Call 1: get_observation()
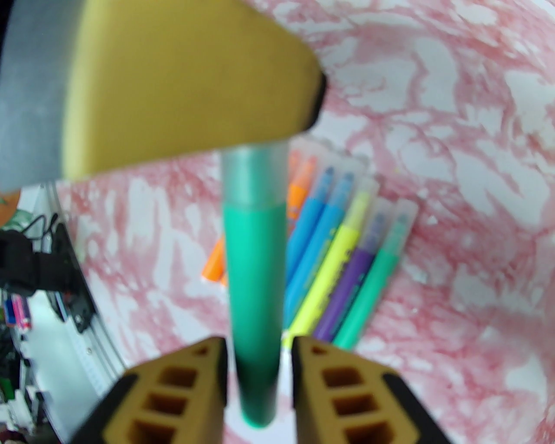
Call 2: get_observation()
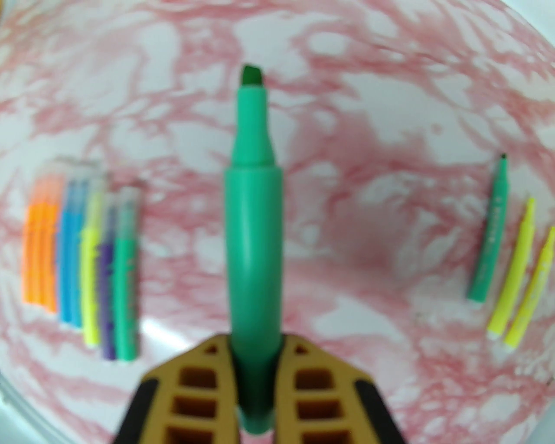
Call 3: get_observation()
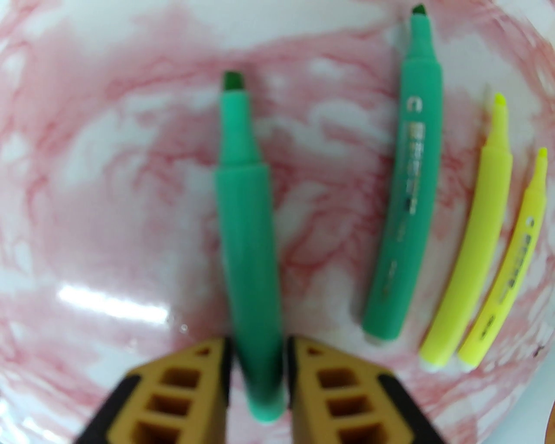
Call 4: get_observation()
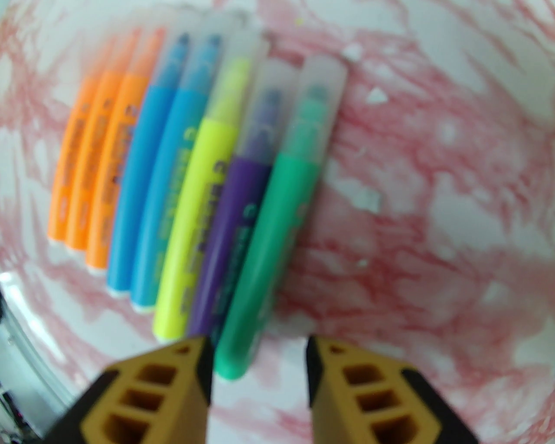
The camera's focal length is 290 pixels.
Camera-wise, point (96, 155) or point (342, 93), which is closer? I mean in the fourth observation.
Looks like point (342, 93).
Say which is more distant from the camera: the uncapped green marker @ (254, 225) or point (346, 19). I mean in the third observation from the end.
Point (346, 19) is farther.
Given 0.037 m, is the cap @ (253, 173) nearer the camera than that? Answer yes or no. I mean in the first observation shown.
No.
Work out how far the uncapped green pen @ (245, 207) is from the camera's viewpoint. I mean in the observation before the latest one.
The camera is 0.071 m from the uncapped green pen @ (245, 207).
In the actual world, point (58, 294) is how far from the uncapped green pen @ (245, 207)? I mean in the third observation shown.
I get 0.082 m.
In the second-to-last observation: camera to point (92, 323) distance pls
0.089 m.
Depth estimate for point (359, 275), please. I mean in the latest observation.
It's 0.100 m away.
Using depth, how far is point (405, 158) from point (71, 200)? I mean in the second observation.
Around 0.247 m, point to point.
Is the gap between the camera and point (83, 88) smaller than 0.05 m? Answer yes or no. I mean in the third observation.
No.
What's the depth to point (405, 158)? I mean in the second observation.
Roughly 0.177 m from the viewpoint.
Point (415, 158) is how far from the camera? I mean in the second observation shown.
Roughly 0.176 m.
